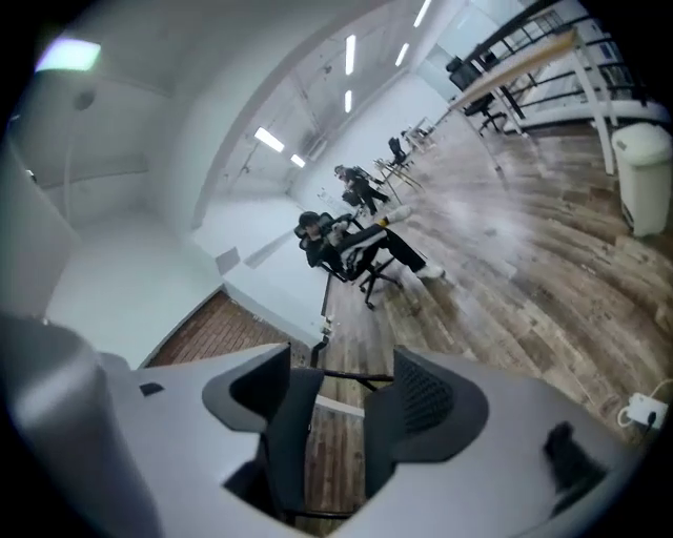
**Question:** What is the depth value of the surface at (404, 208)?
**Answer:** 1.12 meters

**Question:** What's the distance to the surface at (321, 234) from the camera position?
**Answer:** 1.66 meters

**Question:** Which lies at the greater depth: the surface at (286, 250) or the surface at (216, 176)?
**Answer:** the surface at (286, 250)

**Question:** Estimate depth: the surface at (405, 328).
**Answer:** 1.11 meters

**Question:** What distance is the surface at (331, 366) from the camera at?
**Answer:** 1.53 meters

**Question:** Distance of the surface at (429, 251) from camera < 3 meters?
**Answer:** yes

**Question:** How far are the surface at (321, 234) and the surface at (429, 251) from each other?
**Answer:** 1.11 meters

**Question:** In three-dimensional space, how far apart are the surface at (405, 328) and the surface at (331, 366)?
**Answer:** 0.93 meters

